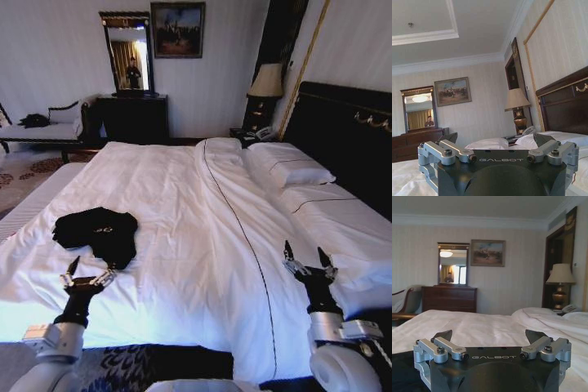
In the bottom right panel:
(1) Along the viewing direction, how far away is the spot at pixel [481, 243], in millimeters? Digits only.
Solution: 3539
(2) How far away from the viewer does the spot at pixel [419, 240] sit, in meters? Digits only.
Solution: 3.436
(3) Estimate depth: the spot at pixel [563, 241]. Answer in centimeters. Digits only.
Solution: 292.9
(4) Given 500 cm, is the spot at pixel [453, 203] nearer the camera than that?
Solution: yes
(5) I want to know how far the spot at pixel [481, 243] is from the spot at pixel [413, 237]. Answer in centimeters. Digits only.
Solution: 149.6
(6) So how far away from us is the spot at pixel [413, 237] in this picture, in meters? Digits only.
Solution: 3.422
